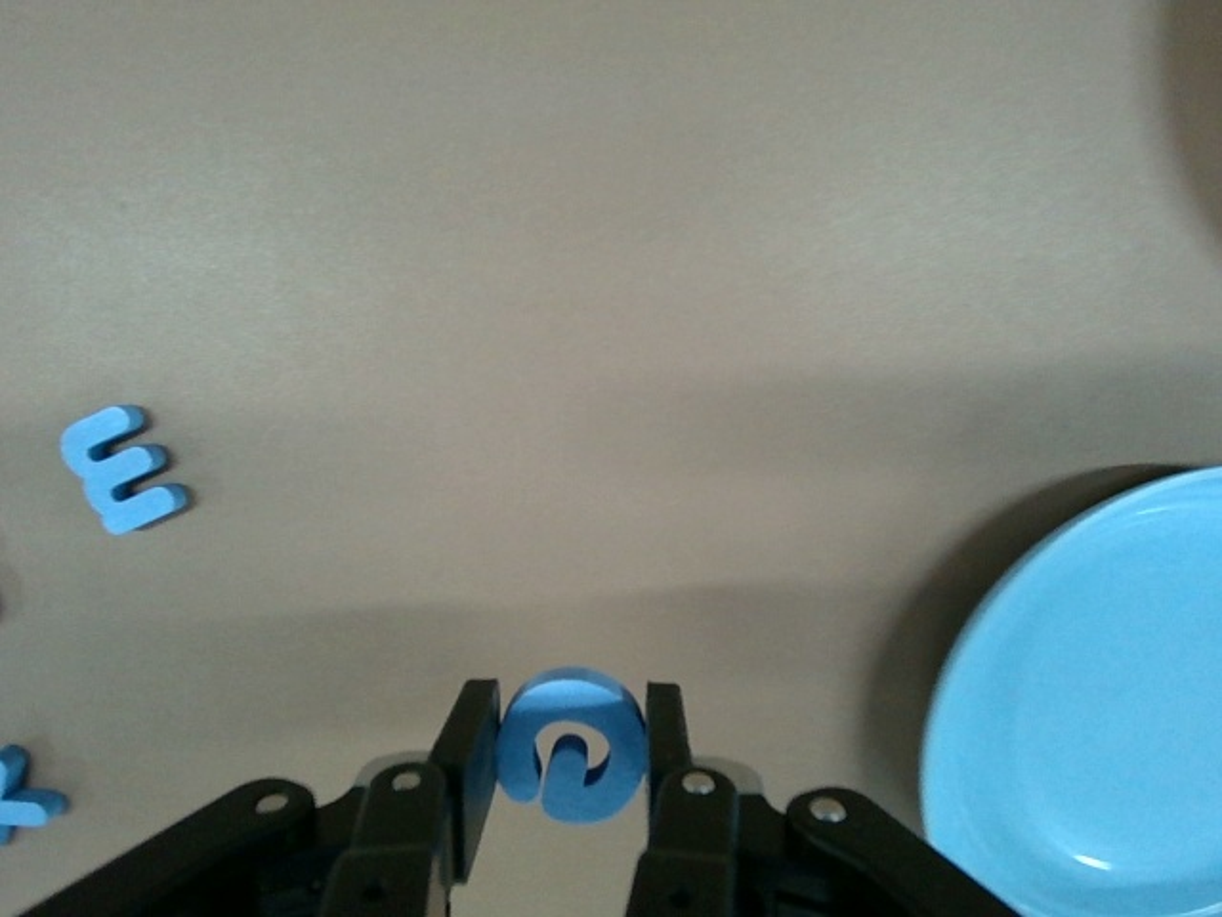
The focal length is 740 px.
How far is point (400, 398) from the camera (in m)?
0.235
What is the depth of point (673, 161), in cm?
22.7
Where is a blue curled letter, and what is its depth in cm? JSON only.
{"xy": [583, 793], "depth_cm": 15.3}
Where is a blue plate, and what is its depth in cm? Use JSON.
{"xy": [1072, 759], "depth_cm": 26.2}
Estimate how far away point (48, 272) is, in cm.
22.5
